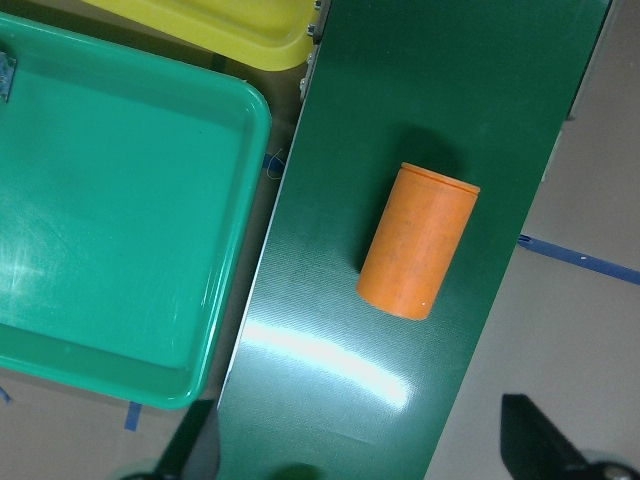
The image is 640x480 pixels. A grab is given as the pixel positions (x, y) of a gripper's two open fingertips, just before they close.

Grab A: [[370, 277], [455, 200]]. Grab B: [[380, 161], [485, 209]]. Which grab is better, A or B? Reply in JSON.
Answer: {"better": "B", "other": "too_narrow"}

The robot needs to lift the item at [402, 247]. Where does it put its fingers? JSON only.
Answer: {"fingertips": [[358, 222], [465, 257]]}

